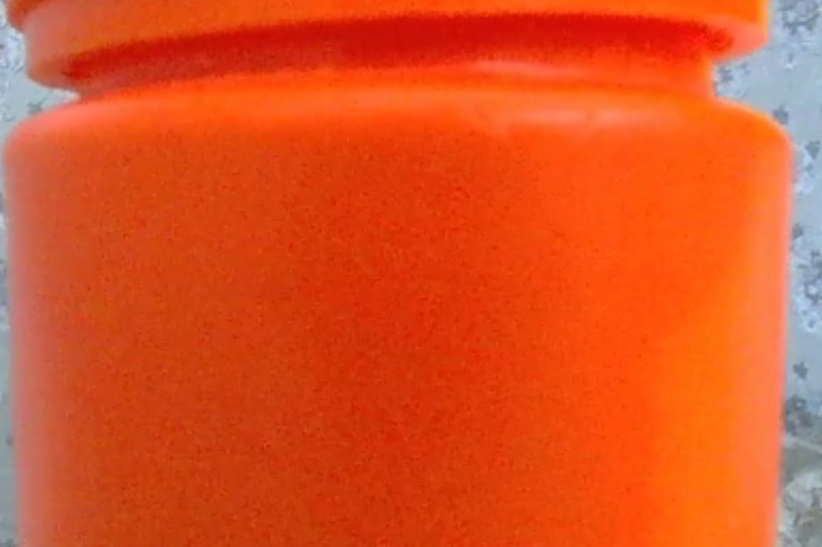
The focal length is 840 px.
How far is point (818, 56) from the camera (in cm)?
56.3
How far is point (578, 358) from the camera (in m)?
0.046
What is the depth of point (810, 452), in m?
0.590
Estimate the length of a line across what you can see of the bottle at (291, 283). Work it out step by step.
Real size ~ 4.9 cm
Opposite edges: (13, 283), (786, 283)
Apparent size = 786 - 13 = 773 px
